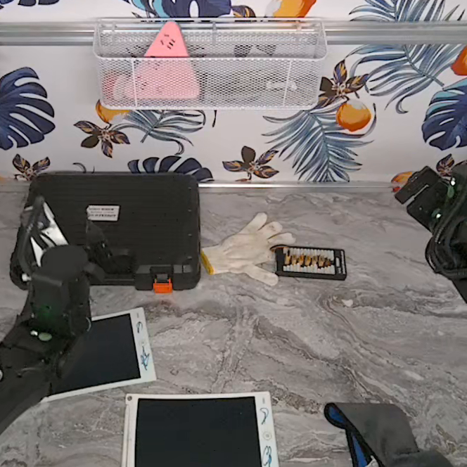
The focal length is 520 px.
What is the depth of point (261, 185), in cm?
129.0
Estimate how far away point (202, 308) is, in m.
1.037
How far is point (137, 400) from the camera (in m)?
0.909
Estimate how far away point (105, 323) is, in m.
1.018
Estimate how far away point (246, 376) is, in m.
0.943
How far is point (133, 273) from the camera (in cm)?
100.8
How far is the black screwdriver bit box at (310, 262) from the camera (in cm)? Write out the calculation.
True size ≈ 15.2 cm
Endpoints: (273, 260), (347, 265)
Size in the image = √((347 − 273)² + (265 − 260)²) = 74 px
Distance from the camera = focal length × true size ÷ size in the image = 520 × 15.2 ÷ 74 = 106.8 cm
